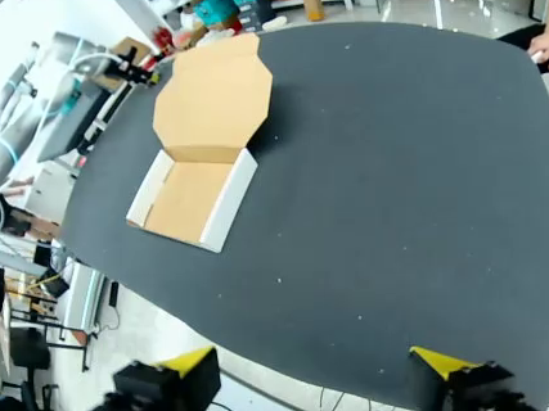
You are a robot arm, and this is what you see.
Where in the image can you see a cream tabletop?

Not found.

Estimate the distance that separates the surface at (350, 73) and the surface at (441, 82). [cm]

Approximately 15.8cm.

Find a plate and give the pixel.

Not in view.

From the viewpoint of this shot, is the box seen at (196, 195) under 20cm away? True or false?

False.

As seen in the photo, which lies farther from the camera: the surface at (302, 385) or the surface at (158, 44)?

The surface at (158, 44).

